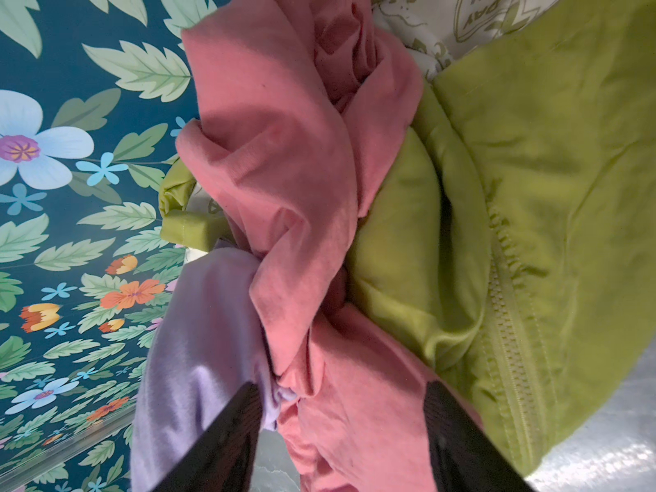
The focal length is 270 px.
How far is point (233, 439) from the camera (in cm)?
7.6
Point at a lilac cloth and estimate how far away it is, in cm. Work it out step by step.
Location: (208, 352)
Edges: (147, 360), (281, 395)
Size in the image = √((281 - 147)² + (395 - 360)²) = 138 px
Actual size ≈ 7.6 cm
Distance from the camera = focal length · actual size / size in the image = 270 · 7.6 / 138 = 14.9 cm
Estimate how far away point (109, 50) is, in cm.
20.6
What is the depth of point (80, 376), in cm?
51.5
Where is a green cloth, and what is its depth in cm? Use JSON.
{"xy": [536, 231], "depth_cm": 14.0}
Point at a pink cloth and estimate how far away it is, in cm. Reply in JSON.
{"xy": [309, 84], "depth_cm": 11.8}
